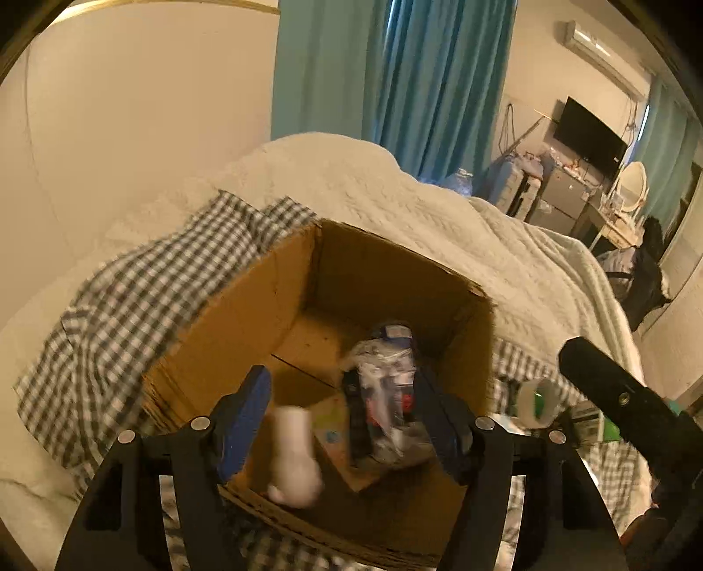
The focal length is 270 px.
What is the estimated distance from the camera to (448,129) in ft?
5.818

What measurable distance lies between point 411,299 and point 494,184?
6.451 feet

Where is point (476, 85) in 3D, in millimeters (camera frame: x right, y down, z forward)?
(1055, -1679, 1413)

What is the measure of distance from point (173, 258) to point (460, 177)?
1.820 meters

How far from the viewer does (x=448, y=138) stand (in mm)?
1816

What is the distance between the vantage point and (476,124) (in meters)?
1.616

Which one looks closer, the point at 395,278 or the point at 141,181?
the point at 395,278

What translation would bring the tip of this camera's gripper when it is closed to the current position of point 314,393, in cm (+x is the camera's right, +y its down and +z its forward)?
(-3.0, 7.4, 17.3)

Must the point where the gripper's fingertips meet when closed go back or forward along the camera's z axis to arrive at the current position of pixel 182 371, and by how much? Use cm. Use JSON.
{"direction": "forward", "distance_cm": 4.3}

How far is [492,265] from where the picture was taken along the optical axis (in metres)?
0.521

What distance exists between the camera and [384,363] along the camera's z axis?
23.3 centimetres

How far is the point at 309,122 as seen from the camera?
103.1 centimetres

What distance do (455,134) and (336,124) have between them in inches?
44.99

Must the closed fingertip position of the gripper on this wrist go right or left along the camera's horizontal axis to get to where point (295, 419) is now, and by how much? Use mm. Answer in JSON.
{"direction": "left", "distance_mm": 45}

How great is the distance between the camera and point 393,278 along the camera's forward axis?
0.306m

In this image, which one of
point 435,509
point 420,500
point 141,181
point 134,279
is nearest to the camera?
point 435,509

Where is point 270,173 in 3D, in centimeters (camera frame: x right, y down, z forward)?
(-14.9, -26.7, 51.3)

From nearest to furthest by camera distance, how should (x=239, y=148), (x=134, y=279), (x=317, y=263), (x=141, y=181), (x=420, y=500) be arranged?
(x=420, y=500)
(x=134, y=279)
(x=317, y=263)
(x=141, y=181)
(x=239, y=148)

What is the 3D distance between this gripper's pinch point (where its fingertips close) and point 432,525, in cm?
14.7

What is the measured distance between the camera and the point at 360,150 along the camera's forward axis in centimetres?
68.7

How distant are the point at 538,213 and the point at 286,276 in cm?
206.6

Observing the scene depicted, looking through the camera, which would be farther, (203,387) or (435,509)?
(203,387)

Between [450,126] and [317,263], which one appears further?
[450,126]

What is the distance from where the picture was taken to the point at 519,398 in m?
0.304

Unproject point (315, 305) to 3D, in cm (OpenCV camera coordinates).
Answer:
(-3.6, 0.7, 38.2)

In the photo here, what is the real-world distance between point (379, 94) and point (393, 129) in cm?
34.4

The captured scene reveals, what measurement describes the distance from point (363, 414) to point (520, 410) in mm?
252
